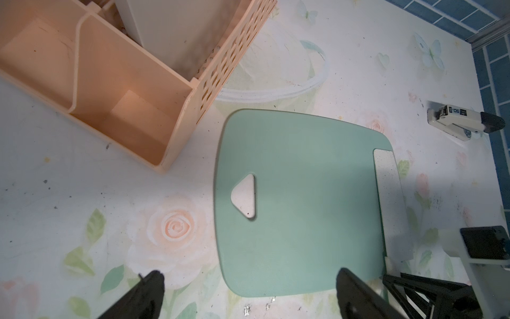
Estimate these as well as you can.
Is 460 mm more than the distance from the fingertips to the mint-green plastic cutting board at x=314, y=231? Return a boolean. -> True
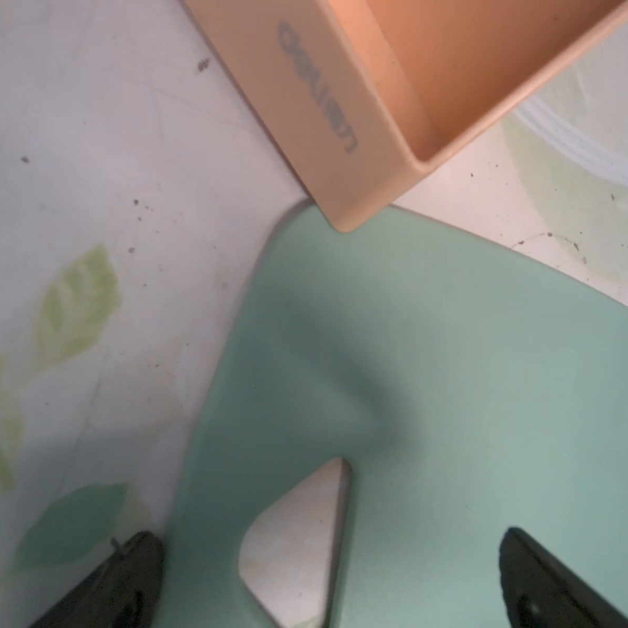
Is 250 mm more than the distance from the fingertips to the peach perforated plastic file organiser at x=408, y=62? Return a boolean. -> True
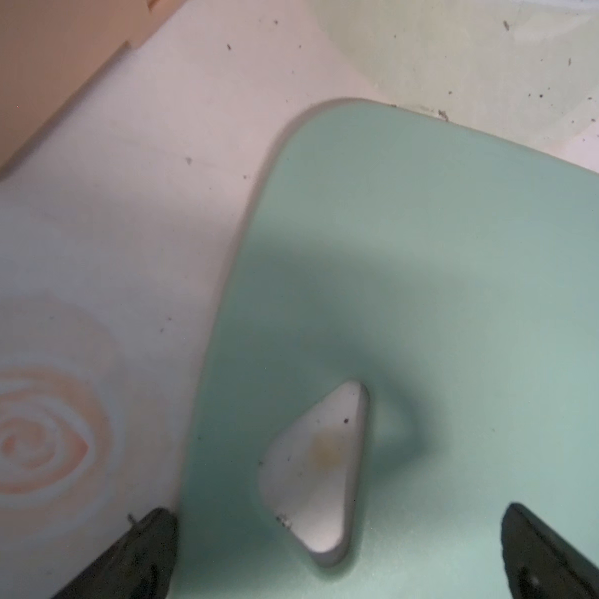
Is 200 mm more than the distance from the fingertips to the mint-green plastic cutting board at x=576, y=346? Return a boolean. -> True
